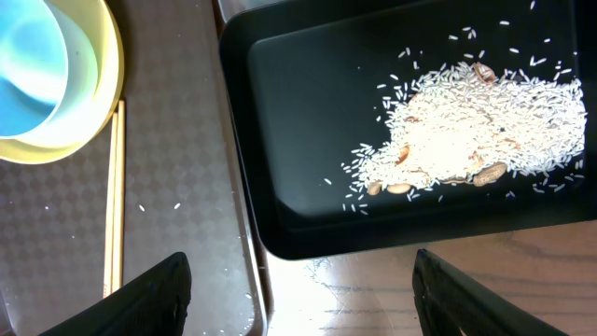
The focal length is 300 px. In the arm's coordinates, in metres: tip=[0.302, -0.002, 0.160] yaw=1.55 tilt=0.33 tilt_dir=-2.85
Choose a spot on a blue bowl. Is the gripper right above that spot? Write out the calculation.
Blue bowl: at (34, 66)
Going straight down, the gripper lands at: (317, 185)
Offset right in the picture ≈ -0.259 m
Offset up in the picture ≈ 0.104 m
Picture right, in the arm's axes = (cos(yaw), sin(yaw)) = (cos(1.55), sin(1.55)) = (0.021, 1.000)
Picture up, in the arm's axes = (-sin(yaw), cos(yaw)) = (-1.000, 0.021)
Move = offset right × picture right + offset up × picture up = -0.259 × (0.021, 1.000) + 0.104 × (-1.000, 0.021) = (-0.109, -0.257) m
Goal = tip + move = (0.302, -0.002) + (-0.109, -0.257) = (0.193, -0.259) m
Length of the move = √((-0.109)² + (-0.257)²) = 0.279 m
Lined up (within 0.02 m)? 0.279 ≥ 0.02, so no
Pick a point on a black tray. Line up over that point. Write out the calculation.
Black tray: at (310, 51)
Going straight down, the gripper lands at: (317, 185)
Offset right in the picture ≈ -0.007 m
Offset up in the picture ≈ 0.111 m
Picture right, in the arm's axes = (cos(yaw), sin(yaw)) = (cos(1.55), sin(1.55)) = (0.021, 1.000)
Picture up, in the arm's axes = (-sin(yaw), cos(yaw)) = (-1.000, 0.021)
Move = offset right × picture right + offset up × picture up = -0.007 × (0.021, 1.000) + 0.111 × (-1.000, 0.021) = (-0.111, -0.005) m
Goal = tip + move = (0.302, -0.002) + (-0.111, -0.005) = (0.191, -0.007) m
Length of the move = √((-0.111)² + (-0.005)²) = 0.111 m
Lined up already (within 0.02 m)? 0.111 ≥ 0.02, so no
